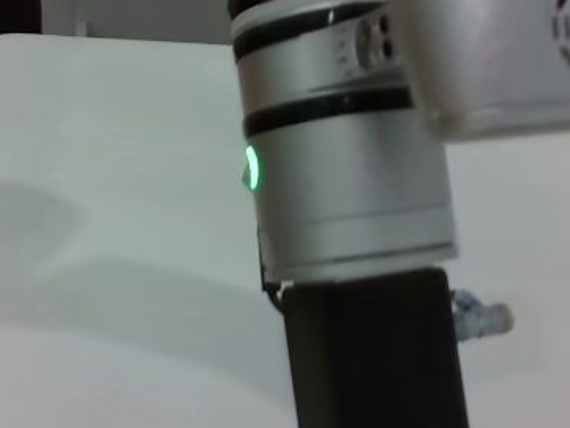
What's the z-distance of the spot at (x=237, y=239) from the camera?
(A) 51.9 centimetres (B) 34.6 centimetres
(A) 51.9 centimetres
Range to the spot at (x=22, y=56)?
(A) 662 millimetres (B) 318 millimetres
(A) 662 millimetres
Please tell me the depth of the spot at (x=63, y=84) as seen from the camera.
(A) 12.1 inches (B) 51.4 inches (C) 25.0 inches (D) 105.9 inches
(C) 25.0 inches
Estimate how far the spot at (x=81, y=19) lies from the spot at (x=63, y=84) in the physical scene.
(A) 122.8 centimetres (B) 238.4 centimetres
(A) 122.8 centimetres
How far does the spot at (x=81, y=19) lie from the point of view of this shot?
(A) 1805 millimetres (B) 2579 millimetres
(A) 1805 millimetres
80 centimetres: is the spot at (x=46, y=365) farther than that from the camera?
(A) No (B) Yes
(A) No
